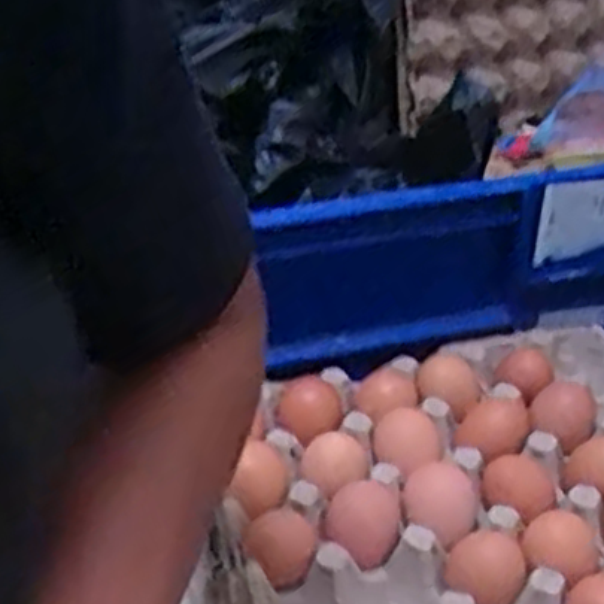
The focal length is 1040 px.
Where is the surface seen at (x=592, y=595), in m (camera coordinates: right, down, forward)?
(0.145, 0.146, 0.518)

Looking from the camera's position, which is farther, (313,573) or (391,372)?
(391,372)

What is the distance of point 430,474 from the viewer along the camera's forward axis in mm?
588

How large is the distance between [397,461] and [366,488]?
33 millimetres

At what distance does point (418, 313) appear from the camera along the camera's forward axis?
713 mm

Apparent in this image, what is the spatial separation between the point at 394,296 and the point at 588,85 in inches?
17.09

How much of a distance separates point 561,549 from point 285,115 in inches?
15.68

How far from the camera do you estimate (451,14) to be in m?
0.919

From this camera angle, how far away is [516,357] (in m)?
0.680

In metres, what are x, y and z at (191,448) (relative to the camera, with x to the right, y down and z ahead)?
(-0.042, 0.055, 0.398)

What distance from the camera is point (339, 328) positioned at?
0.741 meters

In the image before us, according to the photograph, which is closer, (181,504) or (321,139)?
(181,504)

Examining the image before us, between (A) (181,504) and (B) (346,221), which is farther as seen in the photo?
(B) (346,221)

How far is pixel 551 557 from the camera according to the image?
1.776 ft

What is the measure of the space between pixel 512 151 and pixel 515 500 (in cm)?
44.8

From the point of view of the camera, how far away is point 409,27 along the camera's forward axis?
36.25 inches

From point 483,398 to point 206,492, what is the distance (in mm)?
304

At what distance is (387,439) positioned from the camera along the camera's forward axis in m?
0.620

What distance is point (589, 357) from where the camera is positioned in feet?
2.353

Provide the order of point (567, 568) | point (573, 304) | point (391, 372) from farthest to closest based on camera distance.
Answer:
1. point (573, 304)
2. point (391, 372)
3. point (567, 568)

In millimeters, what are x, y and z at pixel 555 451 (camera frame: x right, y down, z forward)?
(150, 88, 615)

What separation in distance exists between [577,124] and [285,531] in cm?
57.4

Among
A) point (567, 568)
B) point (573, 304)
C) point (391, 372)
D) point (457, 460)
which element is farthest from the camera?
point (573, 304)
